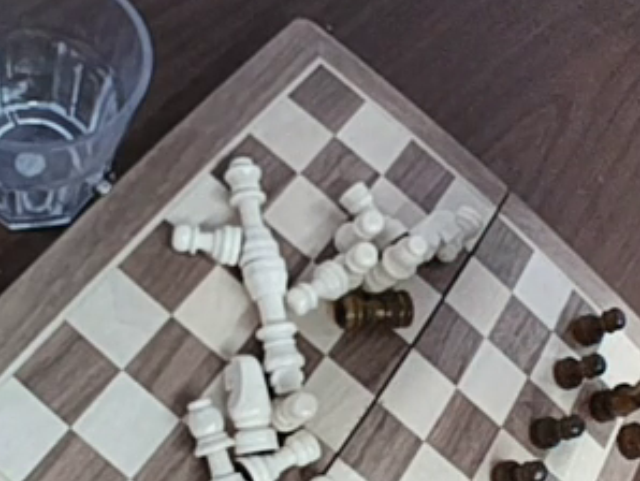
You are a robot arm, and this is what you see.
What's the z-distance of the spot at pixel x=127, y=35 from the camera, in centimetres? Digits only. 26.0
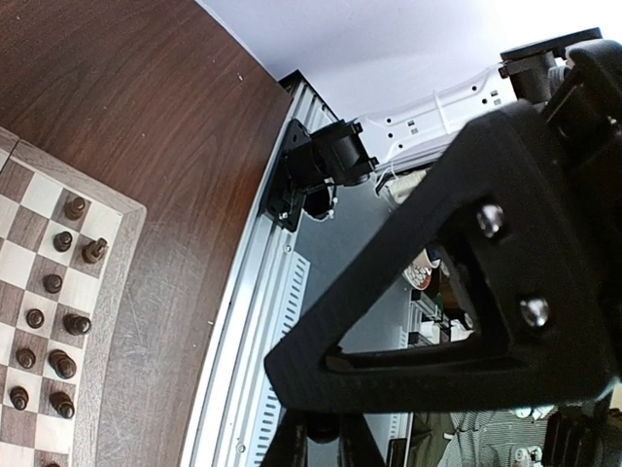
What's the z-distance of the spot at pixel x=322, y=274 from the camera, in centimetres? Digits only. 51.8
